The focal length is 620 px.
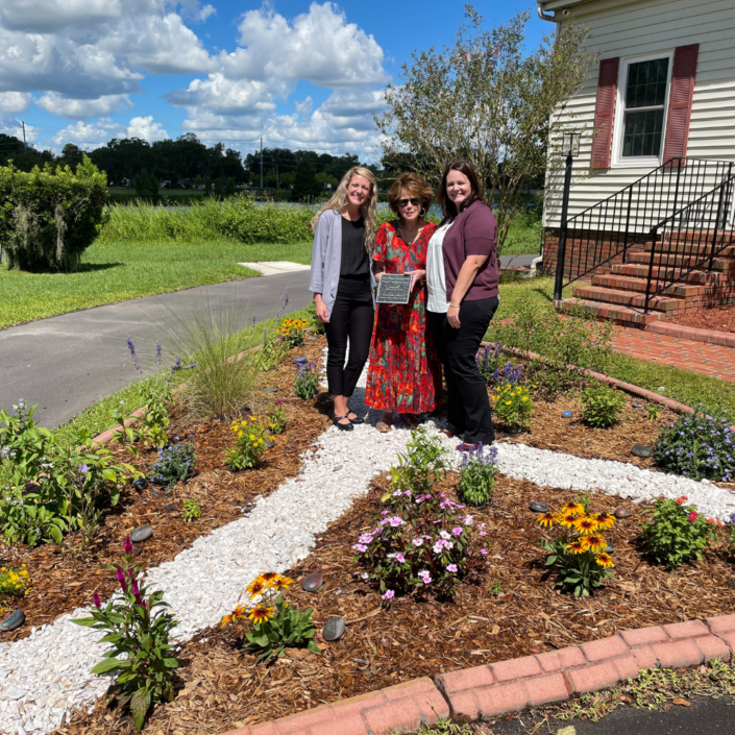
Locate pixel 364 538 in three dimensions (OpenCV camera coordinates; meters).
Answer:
(-0.01, 0.75, 2.71)

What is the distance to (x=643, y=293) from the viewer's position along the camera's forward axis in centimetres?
847

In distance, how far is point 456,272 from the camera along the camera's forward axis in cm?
390

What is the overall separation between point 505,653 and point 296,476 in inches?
71.9

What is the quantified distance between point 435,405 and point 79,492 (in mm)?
2377

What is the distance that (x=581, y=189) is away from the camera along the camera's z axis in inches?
457

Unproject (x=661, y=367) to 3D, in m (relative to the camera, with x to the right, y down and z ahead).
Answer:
(2.85, 0.00, 5.98)

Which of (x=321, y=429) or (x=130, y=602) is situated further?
(x=321, y=429)

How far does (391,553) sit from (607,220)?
10.2m

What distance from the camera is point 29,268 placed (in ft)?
40.5

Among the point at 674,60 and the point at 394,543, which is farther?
the point at 674,60

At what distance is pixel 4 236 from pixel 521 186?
10034 millimetres

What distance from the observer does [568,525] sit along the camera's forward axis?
264 cm

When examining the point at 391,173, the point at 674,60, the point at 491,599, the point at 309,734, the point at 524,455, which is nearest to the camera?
the point at 309,734

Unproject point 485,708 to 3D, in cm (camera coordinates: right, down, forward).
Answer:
(40, 116, 209)

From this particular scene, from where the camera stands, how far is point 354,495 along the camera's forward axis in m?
3.58

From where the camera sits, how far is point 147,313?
8406 millimetres

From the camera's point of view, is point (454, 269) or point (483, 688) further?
point (454, 269)

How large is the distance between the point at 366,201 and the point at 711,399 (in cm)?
321

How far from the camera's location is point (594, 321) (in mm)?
6902

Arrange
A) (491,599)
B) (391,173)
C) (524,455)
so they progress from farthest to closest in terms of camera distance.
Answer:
(391,173) > (524,455) > (491,599)

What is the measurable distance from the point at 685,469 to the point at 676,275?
237 inches

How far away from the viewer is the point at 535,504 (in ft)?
11.0
